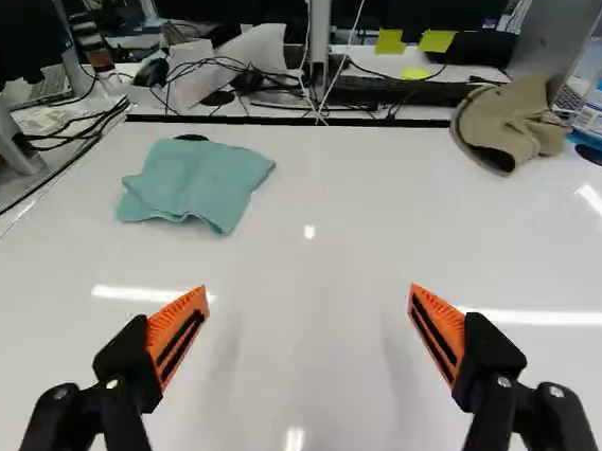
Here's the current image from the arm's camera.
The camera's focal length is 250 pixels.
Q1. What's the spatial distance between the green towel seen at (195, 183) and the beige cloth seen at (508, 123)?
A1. Best guess: 60.2cm.

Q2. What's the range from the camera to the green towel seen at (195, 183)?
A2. Depth: 38.0cm.

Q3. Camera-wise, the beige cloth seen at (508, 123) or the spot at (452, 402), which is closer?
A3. I'd say the spot at (452, 402).

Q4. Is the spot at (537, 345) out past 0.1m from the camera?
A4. Yes

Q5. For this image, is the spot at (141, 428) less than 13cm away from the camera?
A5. Yes

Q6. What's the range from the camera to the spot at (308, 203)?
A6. 39.2cm or so.

